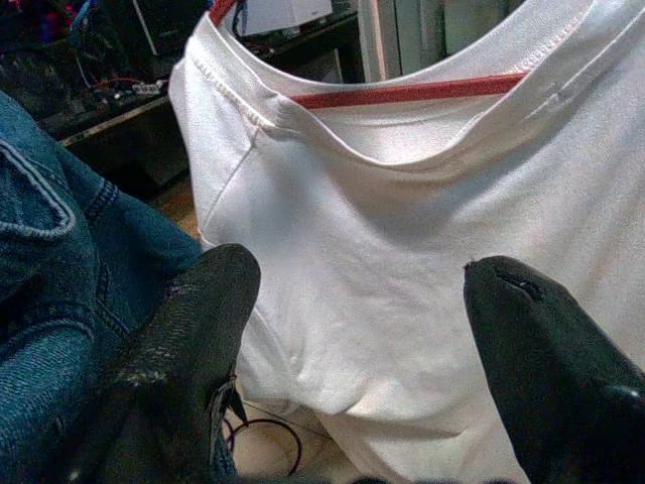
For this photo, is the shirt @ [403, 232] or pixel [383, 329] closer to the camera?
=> shirt @ [403, 232]
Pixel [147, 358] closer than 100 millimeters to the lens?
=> yes
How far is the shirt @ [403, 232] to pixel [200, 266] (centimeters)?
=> 18.4
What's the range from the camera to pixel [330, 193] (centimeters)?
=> 26.2
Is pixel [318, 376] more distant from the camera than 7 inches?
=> yes
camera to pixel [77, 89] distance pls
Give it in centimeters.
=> 74.9
